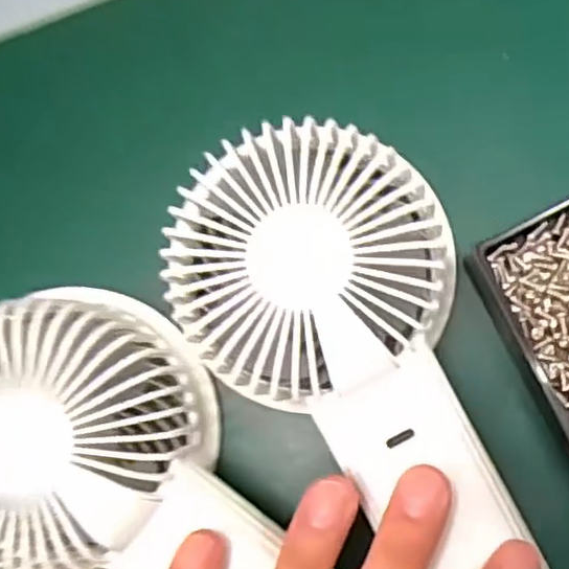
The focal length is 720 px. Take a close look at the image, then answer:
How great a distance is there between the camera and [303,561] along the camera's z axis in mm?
187

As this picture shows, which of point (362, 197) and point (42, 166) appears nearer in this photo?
point (362, 197)

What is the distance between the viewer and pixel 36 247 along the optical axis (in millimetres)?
506

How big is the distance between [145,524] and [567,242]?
148 mm

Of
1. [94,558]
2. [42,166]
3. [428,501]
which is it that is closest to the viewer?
[428,501]

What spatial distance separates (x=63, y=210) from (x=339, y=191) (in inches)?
14.67

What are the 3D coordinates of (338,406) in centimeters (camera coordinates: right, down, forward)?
(1.5, 3.4, 20.0)

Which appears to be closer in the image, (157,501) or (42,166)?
(157,501)

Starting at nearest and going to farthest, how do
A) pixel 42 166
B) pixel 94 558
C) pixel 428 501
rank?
pixel 428 501 < pixel 94 558 < pixel 42 166

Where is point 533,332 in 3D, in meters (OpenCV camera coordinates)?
(0.075, 0.014, 0.208)

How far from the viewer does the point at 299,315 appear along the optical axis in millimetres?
197

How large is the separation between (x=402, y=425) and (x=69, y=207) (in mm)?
396

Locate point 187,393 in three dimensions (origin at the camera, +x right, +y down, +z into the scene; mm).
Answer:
(-30, 35, 228)

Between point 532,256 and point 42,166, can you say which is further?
point 42,166

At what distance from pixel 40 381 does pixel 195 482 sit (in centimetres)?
5.1

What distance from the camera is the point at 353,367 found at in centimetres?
19.6

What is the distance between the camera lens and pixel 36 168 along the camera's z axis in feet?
1.62

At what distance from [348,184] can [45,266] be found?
14.34 inches

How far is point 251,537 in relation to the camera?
0.20 m

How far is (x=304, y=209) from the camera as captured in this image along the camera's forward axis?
19.7 centimetres

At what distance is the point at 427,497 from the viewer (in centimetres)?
18.4

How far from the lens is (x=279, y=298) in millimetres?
196

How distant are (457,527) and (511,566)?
0.059ft
